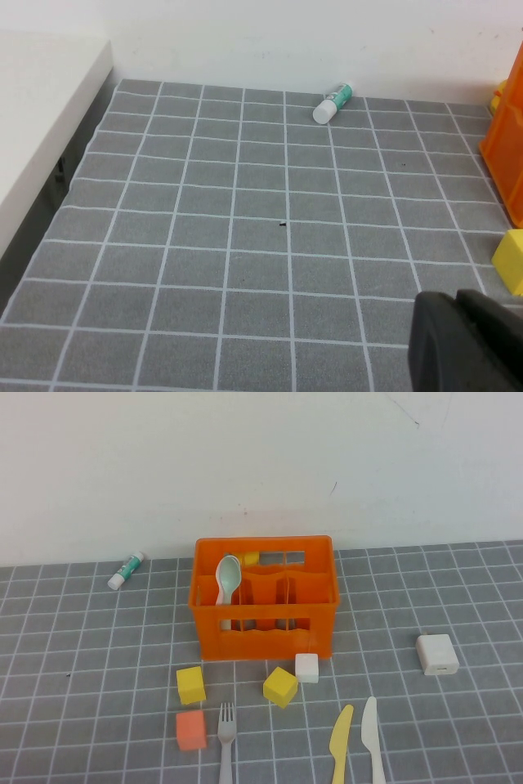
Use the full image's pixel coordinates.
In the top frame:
1. Compared with the surface at [439, 31], is the table at pixel [246, 246] closer to the camera?
Yep
2. camera to the surface at [227, 367] distance pls
A rough figure will do.
Around 298 mm
3. How far into the scene is the surface at [46, 292], counting from the camera? A rough figure will do.
Around 328 mm
4. Which has the larger distance to the camera, the surface at [390, 254] or the surface at [331, 38]?
The surface at [331, 38]
5. the surface at [109, 65] or the surface at [499, 200] nearer to camera
The surface at [499, 200]
6. Using depth, how far is the surface at [109, 65] from the table at pixel [246, 246]? A rough figure will do.
Around 290 mm
